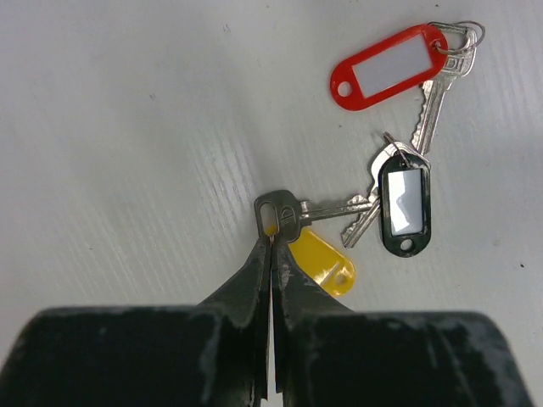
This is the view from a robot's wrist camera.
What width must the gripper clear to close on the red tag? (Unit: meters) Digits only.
0.022
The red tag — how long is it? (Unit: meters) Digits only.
0.049
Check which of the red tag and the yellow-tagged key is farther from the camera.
yellow-tagged key
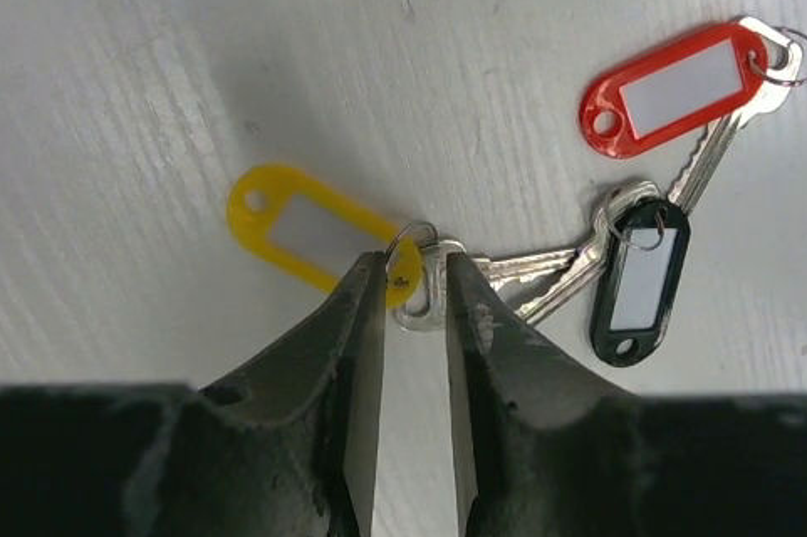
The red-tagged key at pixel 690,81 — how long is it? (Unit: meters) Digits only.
0.049
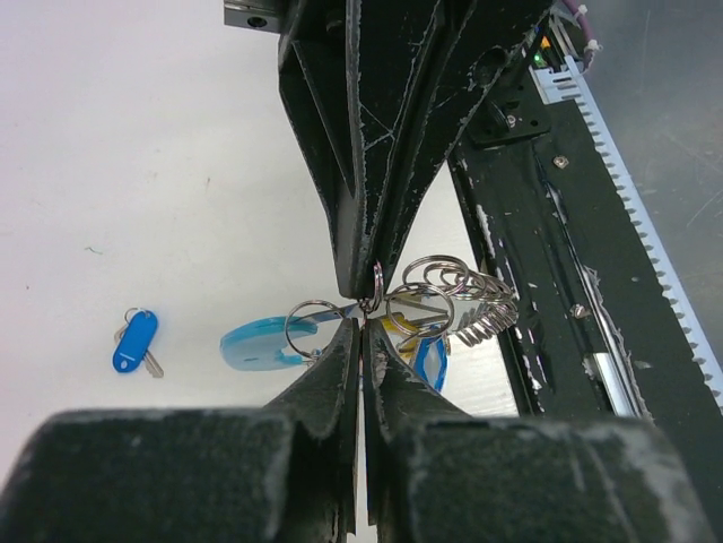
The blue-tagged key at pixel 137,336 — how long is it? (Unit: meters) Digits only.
0.048
